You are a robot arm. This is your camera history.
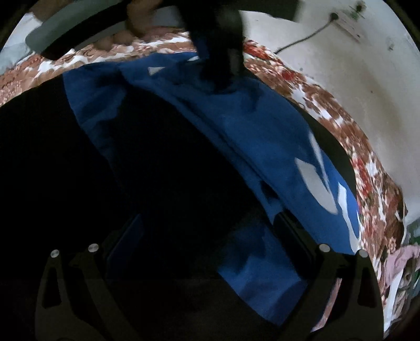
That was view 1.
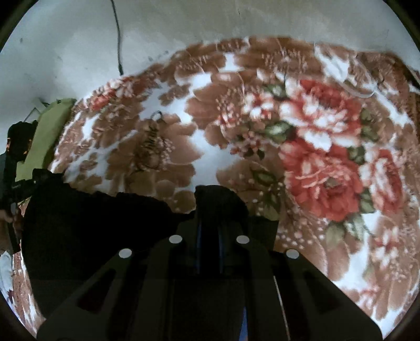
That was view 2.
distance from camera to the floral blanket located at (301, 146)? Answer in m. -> About 0.222 m
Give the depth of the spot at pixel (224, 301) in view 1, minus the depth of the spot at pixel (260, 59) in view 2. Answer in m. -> -0.197 m
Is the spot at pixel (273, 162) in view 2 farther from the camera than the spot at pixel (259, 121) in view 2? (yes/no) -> No
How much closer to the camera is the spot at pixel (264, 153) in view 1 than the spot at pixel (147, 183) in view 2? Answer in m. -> 0.103 m
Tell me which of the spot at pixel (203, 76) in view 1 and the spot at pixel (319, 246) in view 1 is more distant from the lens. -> The spot at pixel (203, 76) in view 1
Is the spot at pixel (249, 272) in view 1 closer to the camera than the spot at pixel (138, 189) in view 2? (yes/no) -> Yes
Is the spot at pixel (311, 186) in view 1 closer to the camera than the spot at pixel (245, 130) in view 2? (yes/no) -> Yes
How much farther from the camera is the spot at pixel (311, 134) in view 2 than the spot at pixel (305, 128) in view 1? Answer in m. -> 0.061 m
